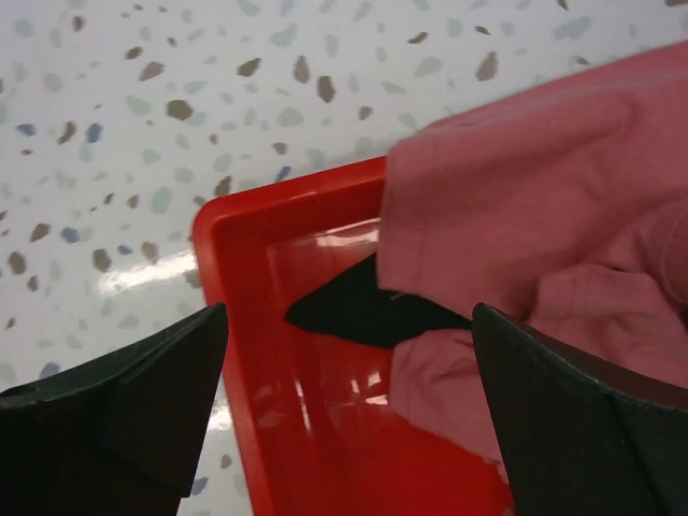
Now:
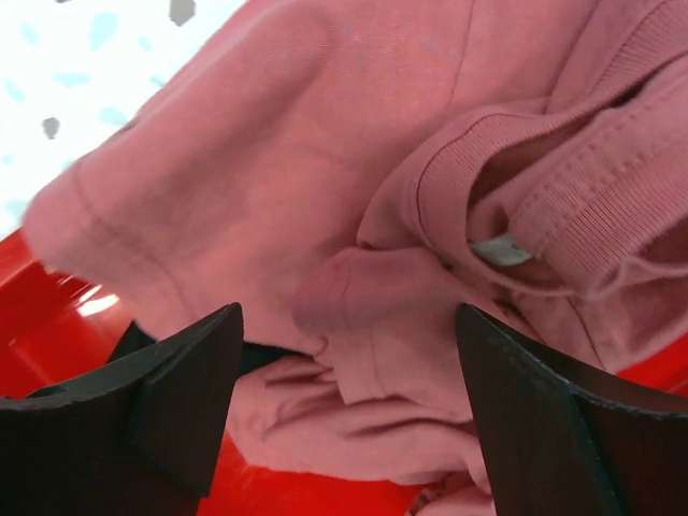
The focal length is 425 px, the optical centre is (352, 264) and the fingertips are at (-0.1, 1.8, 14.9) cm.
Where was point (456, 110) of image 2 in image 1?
out of view
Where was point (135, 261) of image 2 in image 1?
[422, 210]
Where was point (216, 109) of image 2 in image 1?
[543, 132]
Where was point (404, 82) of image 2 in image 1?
[675, 156]
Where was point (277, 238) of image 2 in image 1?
[519, 234]
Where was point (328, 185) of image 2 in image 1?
[576, 210]
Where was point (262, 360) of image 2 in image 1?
[456, 324]
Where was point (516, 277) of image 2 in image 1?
out of view
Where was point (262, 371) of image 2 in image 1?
[452, 331]
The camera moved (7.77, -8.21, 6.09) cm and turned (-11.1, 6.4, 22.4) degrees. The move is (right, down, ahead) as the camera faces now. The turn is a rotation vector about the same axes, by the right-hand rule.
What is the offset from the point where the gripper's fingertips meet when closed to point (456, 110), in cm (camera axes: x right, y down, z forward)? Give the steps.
Same point in image 1: out of view, so can't triangulate
Depth by eye ≈ 13.7 cm
Right of the camera = (x - centre x) × depth / focal length = (456 - 352) × 13.7 / 425 = 3.4 cm
Down from the camera = (y - centre y) × depth / focal length = (110 - 264) × 13.7 / 425 = -5.0 cm
Offset = (right, down, depth) - fingertips = (3.4, -5.0, 13.7) - (-0.1, 1.8, 14.9) = (3.5, -6.8, -1.2) cm
Between the fingers? no
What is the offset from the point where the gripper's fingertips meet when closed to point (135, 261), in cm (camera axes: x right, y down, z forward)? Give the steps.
Same point in image 1: (422, 210)
Lens distortion: small
Corrected for the turn = (422, 210) rotated by (11.1, -6.4, -22.4) degrees = (334, 111)
Disparity in x = 334 - 135 = 199 px
Pixels from centre = 334 - 352 = -18 px
Depth = (focal length × move right - pixels from centre × move ahead) / disparity = (425 × 7.77 - (-18) × 6.09) / 199 = (3302.25 - (-109.62)) / 199 = 3411.87 / 199 = 17.1 cm
Right of the camera = (x - centre x) × depth / focal length = (135 - 352) × 17.1 / 425 = -8.7 cm
Down from the camera = (y - centre y) × depth / focal length = (261 - 264) × 17.1 / 425 = -0.1 cm
Offset = (right, down, depth) - fingertips = (-8.7, -0.1, 17.1) - (-0.1, 1.8, 14.9) = (-8.6, -1.9, 2.2) cm
Between the fingers? no
